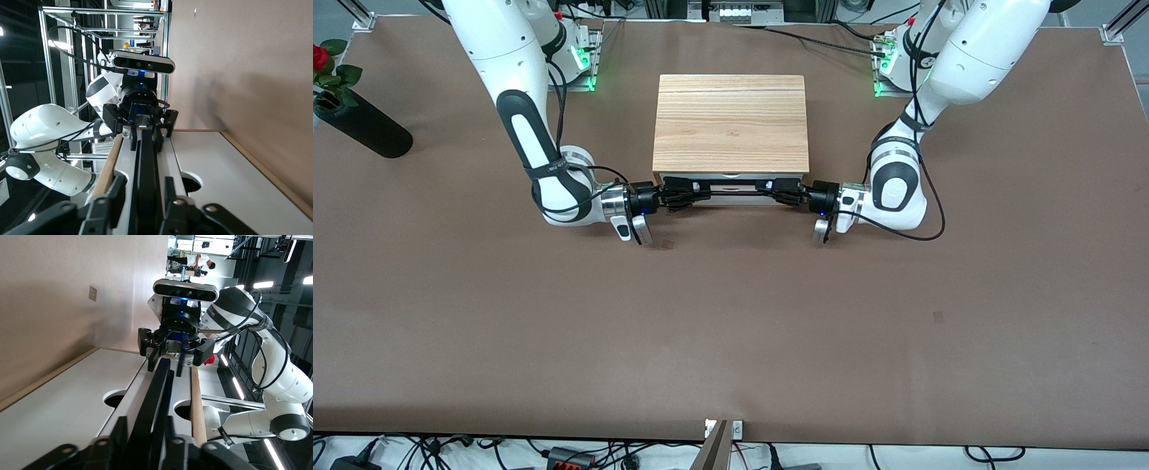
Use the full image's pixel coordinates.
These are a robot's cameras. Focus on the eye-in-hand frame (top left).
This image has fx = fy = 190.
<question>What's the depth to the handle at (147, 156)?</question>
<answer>I'd estimate 193 millimetres.</answer>
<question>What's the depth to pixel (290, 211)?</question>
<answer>I'd estimate 158 millimetres.</answer>
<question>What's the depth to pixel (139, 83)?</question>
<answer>I'd estimate 316 millimetres.</answer>
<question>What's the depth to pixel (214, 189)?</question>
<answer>I'd estimate 184 millimetres.</answer>
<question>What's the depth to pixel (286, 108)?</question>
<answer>I'd estimate 203 millimetres.</answer>
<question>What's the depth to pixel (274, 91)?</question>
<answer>I'd estimate 225 millimetres.</answer>
